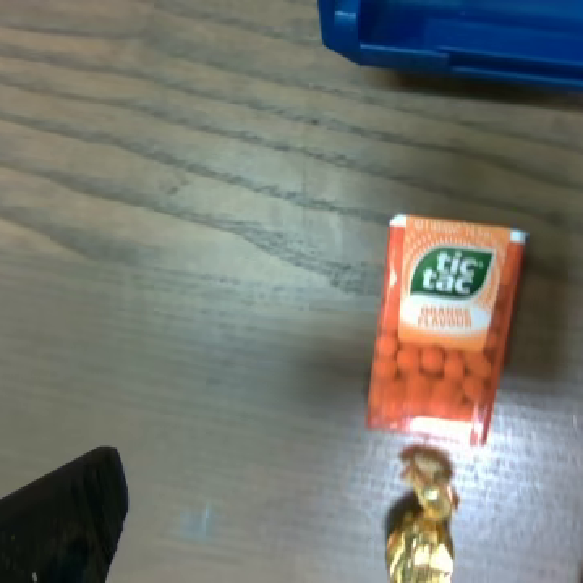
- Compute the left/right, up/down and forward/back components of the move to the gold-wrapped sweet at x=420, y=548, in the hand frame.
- Right 0.019 m; down 0.066 m; forward 0.039 m.
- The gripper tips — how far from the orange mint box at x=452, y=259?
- 0.073 m.
